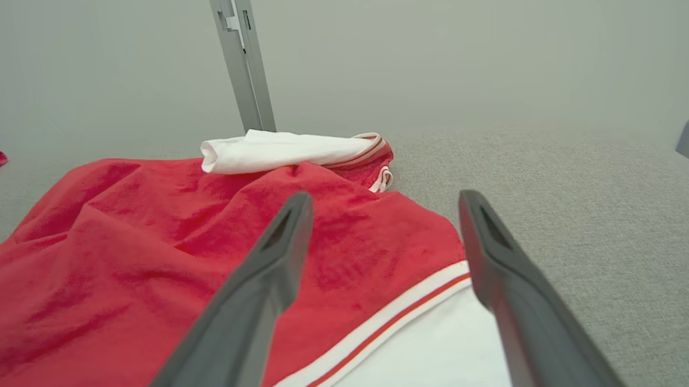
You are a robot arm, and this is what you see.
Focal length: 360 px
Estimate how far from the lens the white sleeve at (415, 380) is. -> 197 millimetres
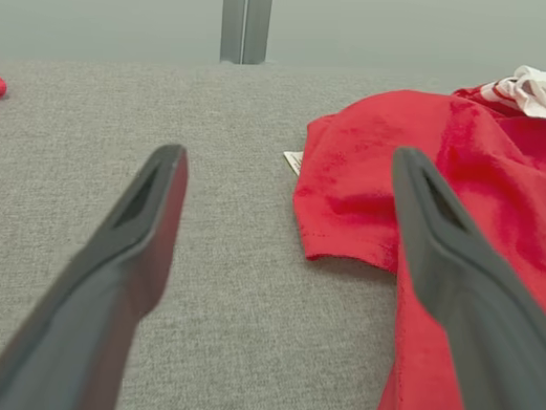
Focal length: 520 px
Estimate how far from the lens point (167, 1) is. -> 707 millimetres
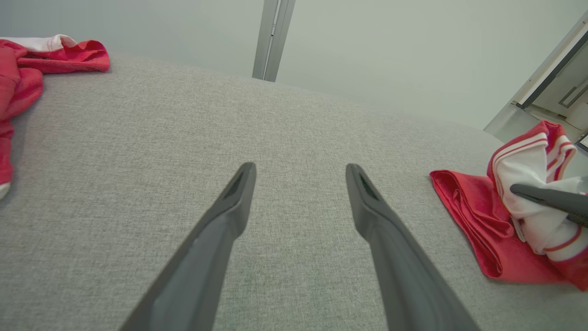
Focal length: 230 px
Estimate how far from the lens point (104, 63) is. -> 263 millimetres
